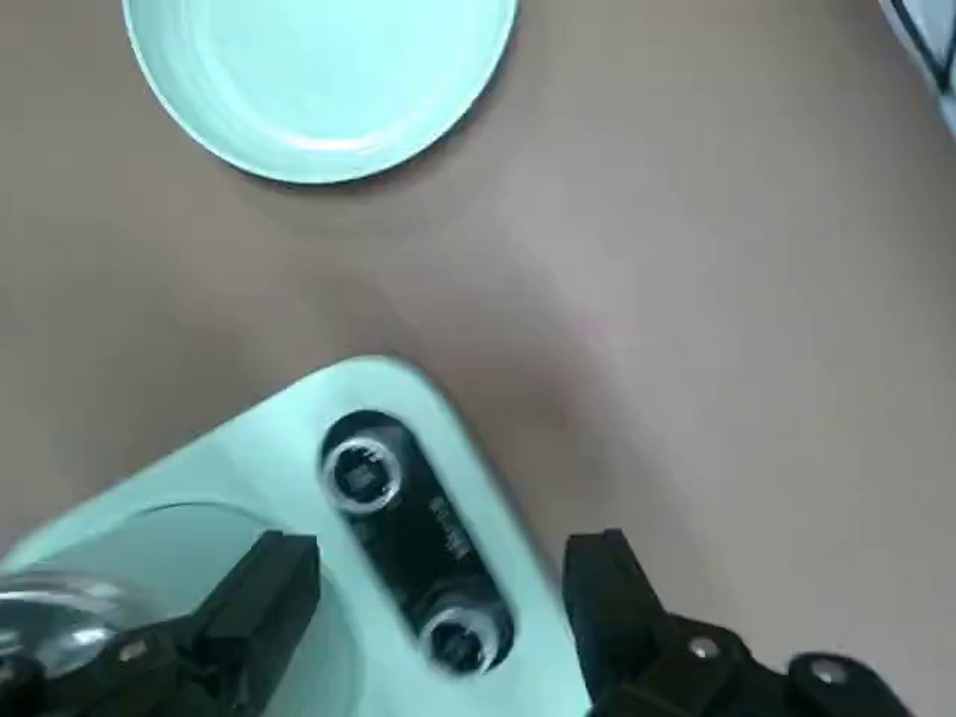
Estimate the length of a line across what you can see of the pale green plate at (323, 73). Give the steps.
Actual span ~ 16.6 cm
Edge pixels: (154, 92), (480, 92)
Span in the image = 480 - 154 = 326 px
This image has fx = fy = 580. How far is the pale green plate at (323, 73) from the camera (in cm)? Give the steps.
Depth = focal length * actual span / span in the image = 580 * 16.6 / 326 = 29.5 cm
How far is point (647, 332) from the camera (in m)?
0.30
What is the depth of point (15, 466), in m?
0.34
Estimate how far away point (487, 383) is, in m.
0.31
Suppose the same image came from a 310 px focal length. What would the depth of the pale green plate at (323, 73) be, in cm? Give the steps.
Depth = focal length * actual span / span in the image = 310 * 16.6 / 326 = 15.8 cm
